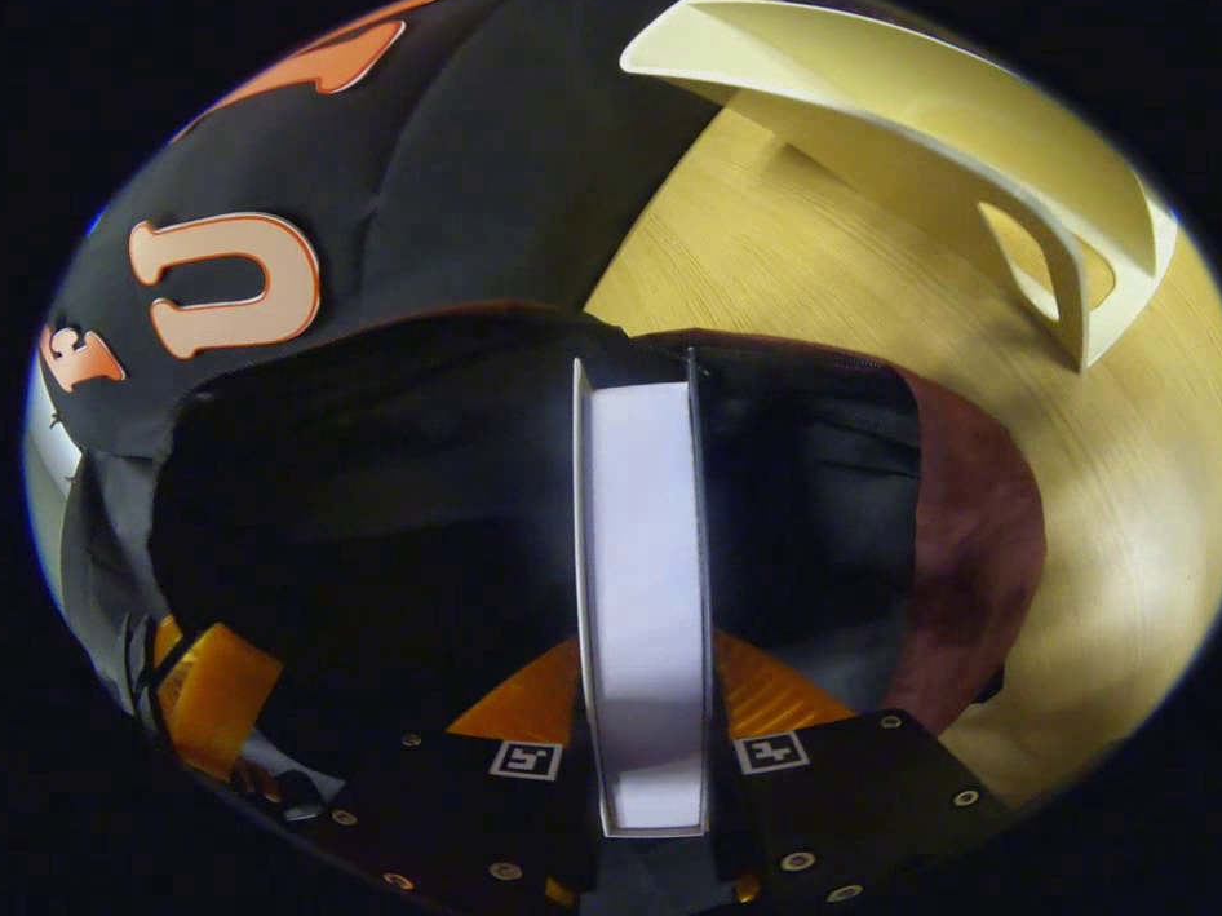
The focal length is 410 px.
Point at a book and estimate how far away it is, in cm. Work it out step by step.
Pixel: (640, 567)
Edges: (578, 601), (710, 596)
Size in the image = sqrt((710 - 578)**2 + (601 - 596)**2) = 132 px
Physical size ~ 3.7 cm
Distance = focal length * physical size / size in the image = 410 * 3.7 / 132 = 11.5 cm
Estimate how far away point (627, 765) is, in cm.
9.4
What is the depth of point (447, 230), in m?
0.355
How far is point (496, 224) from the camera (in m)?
0.374
